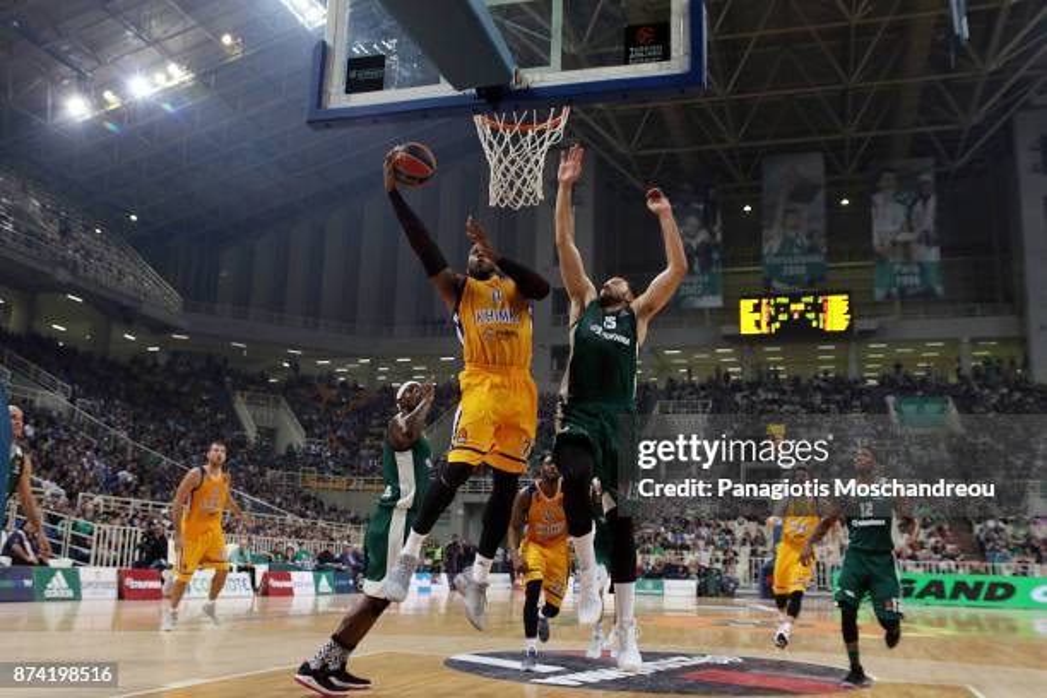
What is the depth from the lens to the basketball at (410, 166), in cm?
521.9
